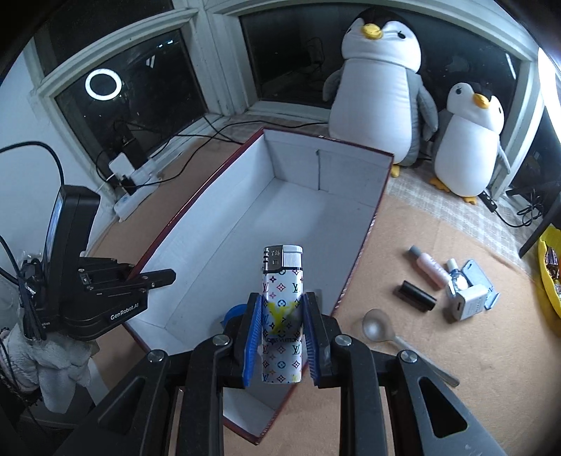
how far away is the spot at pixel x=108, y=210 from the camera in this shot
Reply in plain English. 37.7 cm from the camera.
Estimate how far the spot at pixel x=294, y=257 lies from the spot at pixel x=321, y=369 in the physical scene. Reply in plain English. That's roughly 6.5 cm.
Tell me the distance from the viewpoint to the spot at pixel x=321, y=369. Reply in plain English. The camera is 6.8 cm from the spot at pixel x=321, y=369.
